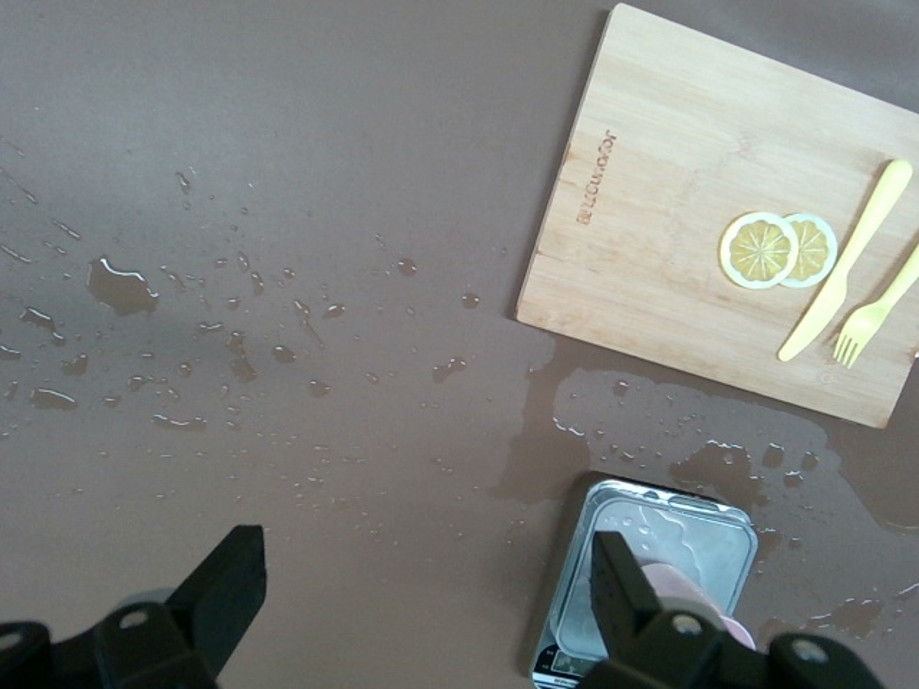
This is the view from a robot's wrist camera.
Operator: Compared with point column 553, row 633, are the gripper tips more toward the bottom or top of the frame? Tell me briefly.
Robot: The gripper tips are nearer the top of the frame than point column 553, row 633.
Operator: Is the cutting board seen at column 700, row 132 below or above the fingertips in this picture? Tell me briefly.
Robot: The cutting board seen at column 700, row 132 appears above the fingertips in the picture.
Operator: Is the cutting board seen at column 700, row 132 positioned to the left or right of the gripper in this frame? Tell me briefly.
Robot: Right for the cutting board.
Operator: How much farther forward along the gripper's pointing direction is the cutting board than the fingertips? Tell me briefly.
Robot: About 270 mm along the axis.
